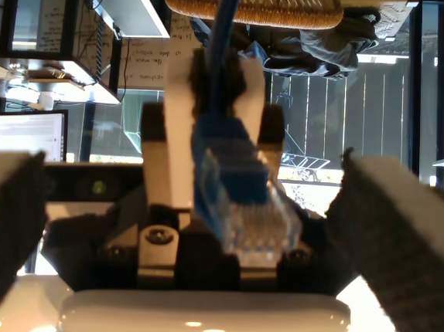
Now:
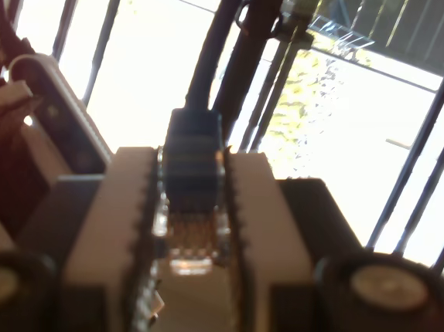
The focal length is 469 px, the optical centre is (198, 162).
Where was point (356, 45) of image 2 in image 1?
[314, 167]
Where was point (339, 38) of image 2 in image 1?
[297, 166]
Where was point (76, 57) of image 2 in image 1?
hidden
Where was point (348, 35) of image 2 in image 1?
[304, 161]
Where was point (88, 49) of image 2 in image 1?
hidden
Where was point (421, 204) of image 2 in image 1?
hidden
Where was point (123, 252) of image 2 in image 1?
on the gripper
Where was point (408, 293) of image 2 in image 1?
on the gripper
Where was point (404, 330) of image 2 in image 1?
on the gripper
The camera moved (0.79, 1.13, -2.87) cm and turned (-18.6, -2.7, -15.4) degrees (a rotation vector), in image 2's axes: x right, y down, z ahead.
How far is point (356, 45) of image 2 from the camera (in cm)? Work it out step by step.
In image 1: (314, 167)
Lens distortion: small
With the camera's turn undone = (314, 167) rotated by (18.6, 2.7, 15.4) degrees = (358, 47)
Parallax in x = 358 - 356 = 2 px, too small to triangulate
Depth ≈ 277.4 cm
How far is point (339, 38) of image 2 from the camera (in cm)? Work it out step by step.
In image 1: (297, 166)
Lens distortion: small
With the camera's turn undone = (297, 166) rotated by (18.6, 2.7, 15.4) degrees = (341, 41)
Parallax in y = 41 - 38 = 3 px, too small to triangulate
Depth ≈ 277.4 cm
